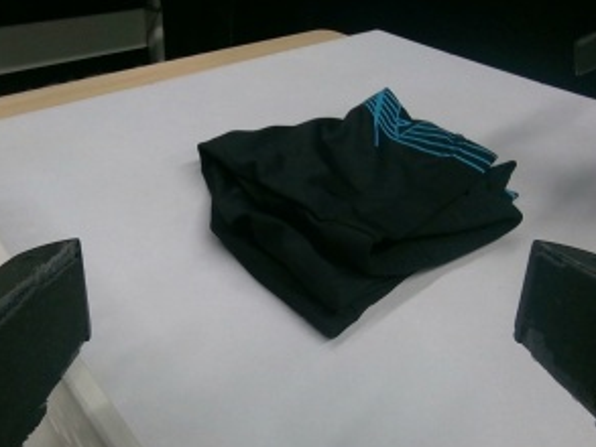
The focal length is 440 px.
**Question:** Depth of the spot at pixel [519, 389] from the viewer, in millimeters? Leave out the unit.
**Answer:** 219

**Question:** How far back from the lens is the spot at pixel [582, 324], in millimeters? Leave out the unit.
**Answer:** 78

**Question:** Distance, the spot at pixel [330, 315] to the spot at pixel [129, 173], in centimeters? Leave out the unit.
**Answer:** 18.8

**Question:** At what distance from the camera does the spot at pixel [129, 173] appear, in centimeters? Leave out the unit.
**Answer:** 31.8

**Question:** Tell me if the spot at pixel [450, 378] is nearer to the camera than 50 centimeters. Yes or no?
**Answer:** Yes

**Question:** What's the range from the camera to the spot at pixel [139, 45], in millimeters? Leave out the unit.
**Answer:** 1751

